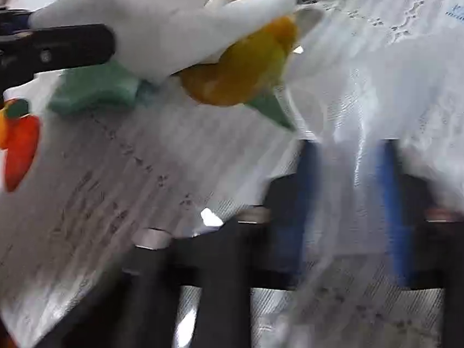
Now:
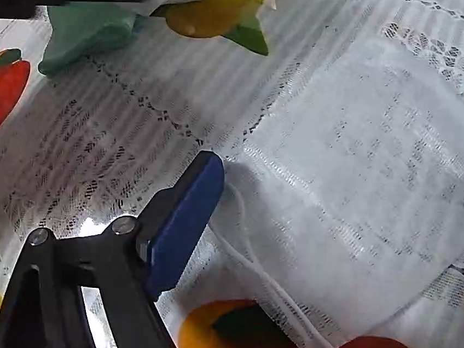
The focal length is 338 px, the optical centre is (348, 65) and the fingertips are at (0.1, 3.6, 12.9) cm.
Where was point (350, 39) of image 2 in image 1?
[387, 108]
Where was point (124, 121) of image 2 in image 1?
[144, 202]
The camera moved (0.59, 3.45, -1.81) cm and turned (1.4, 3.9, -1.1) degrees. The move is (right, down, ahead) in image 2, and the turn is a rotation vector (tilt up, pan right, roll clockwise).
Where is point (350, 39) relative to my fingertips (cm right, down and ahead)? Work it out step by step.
Match in image 1: (387, 108)
Lens distortion: small
Without the rotation = (387, 108) rotated by (-1.4, -3.9, 1.1) degrees = (363, 117)
Parallax in y = 117 - 39 = 78 px
Pixels from centre = 117 - 65 = 52 px
Depth = (focal length * move down - pixels from centre * move ahead) / parallax = (338 * 3.45 - 52 * (-1.81)) / 78 = (1166.1 - (-94.12)) / 78 = 1260.22 / 78 = 16.2 cm
Right of the camera = (x - centre x) * depth / focal length = (350 - 348) * 16.2 / 338 = 0.1 cm
Down from the camera = (y - centre y) * depth / focal length = (39 - 65) * 16.2 / 338 = -1.2 cm
Offset = (right, down, depth) - fingertips = (0.1, -1.2, 16.2) - (0.1, 3.6, 12.9) = (0.0, -4.8, 3.3) cm
Between the fingers? no
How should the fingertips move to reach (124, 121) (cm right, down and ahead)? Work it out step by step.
Match in image 1: (144, 202)
Lens distortion: too large to triangulate
Estimated depth: about 12.6 cm
Right of the camera: about -10.1 cm
Down from the camera: about 2.5 cm
Offset = (right, down, depth) - fingertips = (-10.1, 2.5, 12.6) - (0.1, 3.6, 12.9) = (-10.2, -1.1, -0.3) cm
Between the fingers? no
